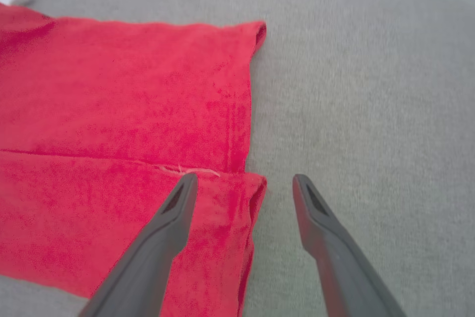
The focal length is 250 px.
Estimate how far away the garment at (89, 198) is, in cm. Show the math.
Physical span ~ 22.7 cm
Edge pixels: (82, 296), (102, 22)
Apparent span = sqrt((102 - 82)**2 + (296 - 22)**2) = 275 px
Distance = focal length * physical span / apparent span = 250 * 22.7 / 275 = 20.6 cm
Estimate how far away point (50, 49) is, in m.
0.220
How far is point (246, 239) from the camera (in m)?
0.157
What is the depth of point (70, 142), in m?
0.186
